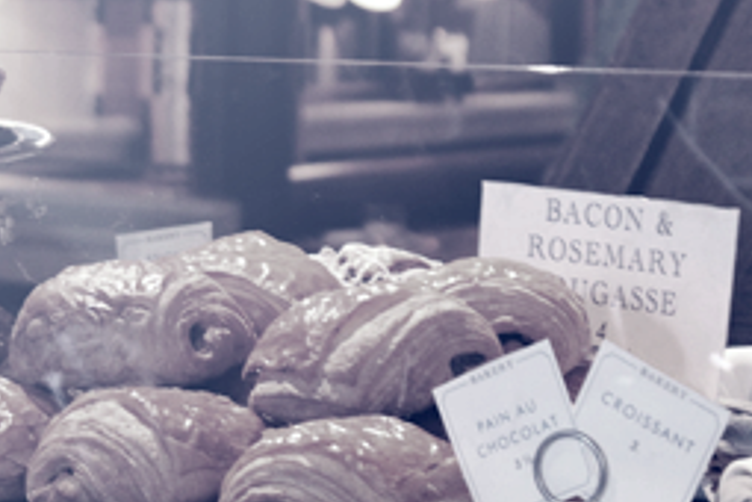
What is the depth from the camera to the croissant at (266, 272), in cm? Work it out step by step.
Edges: (173, 256), (339, 286)
Real span across the view ≈ 14.3 cm
Apparent span = √((339 − 173)² + (286 − 256)²) = 169 px
Focal length ≈ 1360 px
Depth = focal length × real span / apparent span = 1360 × 14.3 / 169 = 115.1 cm
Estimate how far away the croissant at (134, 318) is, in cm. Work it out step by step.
Edges: (10, 338), (263, 324)
Real span across the view ≈ 21.6 cm
Apparent span = √((263 − 10)² + (338 − 324)²) = 253 px
Depth = focal length × real span / apparent span = 1360 × 21.6 / 253 = 116.1 cm
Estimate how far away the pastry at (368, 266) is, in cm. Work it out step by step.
Edges: (311, 256), (441, 265)
Real span across the view ≈ 10.3 cm
Apparent span = √((441 − 311)² + (265 − 256)²) = 130 px
Depth = focal length × real span / apparent span = 1360 × 10.3 / 130 = 107.8 cm
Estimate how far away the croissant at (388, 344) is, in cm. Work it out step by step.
Edges: (244, 364), (502, 349)
Real span across the view ≈ 19.0 cm
Apparent span = √((502 − 244)² + (364 − 349)²) = 258 px
Depth = focal length × real span / apparent span = 1360 × 19.0 / 258 = 100.2 cm
